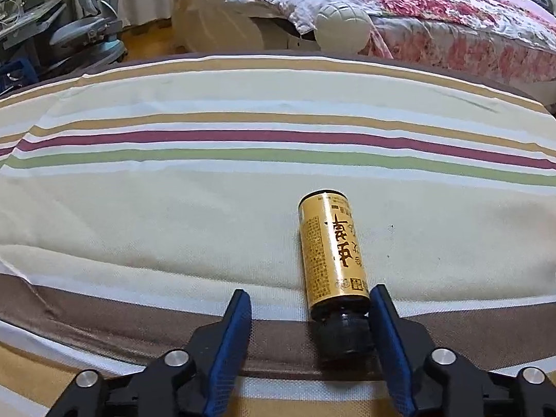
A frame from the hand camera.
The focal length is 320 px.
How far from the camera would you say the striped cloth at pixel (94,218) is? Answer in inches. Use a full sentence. From where the picture was taken, the striped cloth at pixel (94,218) is about 5.7 in away.
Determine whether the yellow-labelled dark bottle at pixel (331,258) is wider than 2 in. No
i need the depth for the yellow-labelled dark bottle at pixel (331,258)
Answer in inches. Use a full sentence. From the lens, the yellow-labelled dark bottle at pixel (331,258) is about 4.7 in away.
